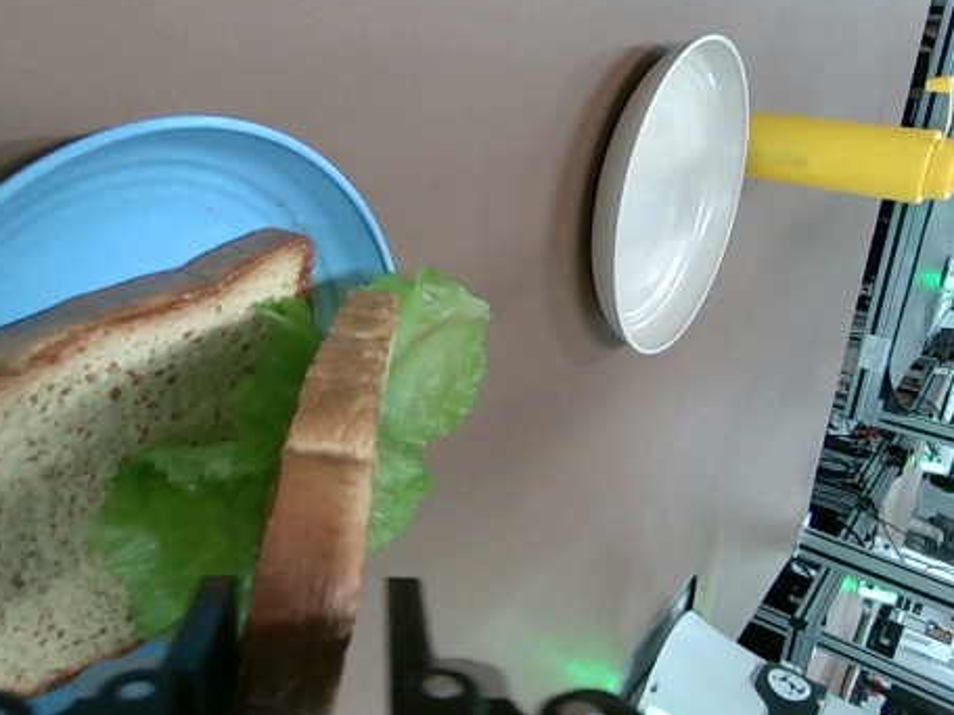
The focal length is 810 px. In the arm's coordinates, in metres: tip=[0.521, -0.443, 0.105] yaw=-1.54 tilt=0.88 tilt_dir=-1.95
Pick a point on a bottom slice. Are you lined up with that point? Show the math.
Bottom slice: pixel (44, 475)
Where the gripper would land if it went straight down: (70, 458)
Error right in the image ≈ -0.007 m
Error up in the image ≈ -0.003 m
Image right, in the arm's axes = (cos(yaw), sin(yaw)) = (cos(-1.54), sin(-1.54)) = (0.031, -1.000)
Image up, in the arm's axes = (-sin(yaw), cos(yaw)) = (1.000, 0.031)
Move = error right × image right + error up × image up = -0.007 × (0.031, -1.000) + (-0.003) × (1.000, 0.031) = (-0.003, 0.007) m
New position = tip + move = (0.521, -0.443) + (-0.003, 0.007) = (0.518, -0.436) m
Length of the move = √((-0.003)² + 0.007²) = 0.008 m
Lined up (within 0.02 m)? 0.008 < 0.02, so yes
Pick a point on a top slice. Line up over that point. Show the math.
Top slice: pixel (325, 456)
Where the gripper would land if it went straight down: (70, 458)
Error right in the image ≈ 0.011 m
Error up in the image ≈ 0.032 m
Image right, in the arm's axes = (cos(yaw), sin(yaw)) = (cos(-1.54), sin(-1.54)) = (0.031, -1.000)
Image up, in the arm's axes = (-sin(yaw), cos(yaw)) = (1.000, 0.031)
Move = error right × image right + error up × image up = 0.011 × (0.031, -1.000) + 0.032 × (1.000, 0.031) = (0.032, -0.010) m
New position = tip + move = (0.521, -0.443) + (0.032, -0.010) = (0.553, -0.453) m
Length of the move = √(0.032² + (-0.010)²) = 0.034 m
Lined up before moving (within 0.02 m)? 0.034 ≥ 0.02, so no
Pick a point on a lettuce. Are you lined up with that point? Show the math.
Lettuce: pixel (419, 350)
Where the gripper would land if it went straight down: (70, 458)
Error right in the image ≈ 0.107 m
Error up in the image ≈ 0.006 m
Image right, in the arm's axes = (cos(yaw), sin(yaw)) = (cos(-1.54), sin(-1.54)) = (0.031, -1.000)
Image up, in the arm's axes = (-sin(yaw), cos(yaw)) = (1.000, 0.031)
Move = error right × image right + error up × image up = 0.107 × (0.031, -1.000) + 0.006 × (1.000, 0.031) = (0.009, -0.107) m
New position = tip + move = (0.521, -0.443) + (0.009, -0.107) = (0.530, -0.550) m
Length of the move = √(0.009² + (-0.107)²) = 0.107 m
Lined up (within 0.02 m)? 0.107 ≥ 0.02, so no
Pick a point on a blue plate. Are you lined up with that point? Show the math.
Blue plate: pixel (107, 182)
Where the gripper would land if it went straight down: (70, 458)
Error right in the image ≈ 0.032 m
Error up in the image ≈ 0.068 m
Image right, in the arm's axes = (cos(yaw), sin(yaw)) = (cos(-1.54), sin(-1.54)) = (0.031, -1.000)
Image up, in the arm's axes = (-sin(yaw), cos(yaw)) = (1.000, 0.031)
Move = error right × image right + error up × image up = 0.032 × (0.031, -1.000) + 0.068 × (1.000, 0.031) = (0.069, -0.030) m
New position = tip + move = (0.521, -0.443) + (0.069, -0.030) = (0.590, -0.473) m
Length of the move = √(0.069² + (-0.030)²) = 0.075 m
Lined up (within 0.02 m)? 0.075 ≥ 0.02, so no
